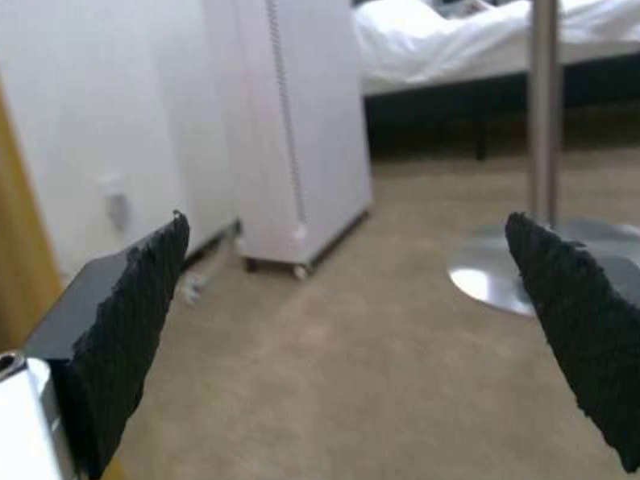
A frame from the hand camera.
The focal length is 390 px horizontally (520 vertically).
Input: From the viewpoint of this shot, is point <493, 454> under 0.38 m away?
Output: no
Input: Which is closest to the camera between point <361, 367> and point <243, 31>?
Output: point <361, 367>
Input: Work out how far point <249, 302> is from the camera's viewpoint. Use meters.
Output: 1.34
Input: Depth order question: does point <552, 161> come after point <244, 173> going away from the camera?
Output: no
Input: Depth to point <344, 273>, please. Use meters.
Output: 1.37
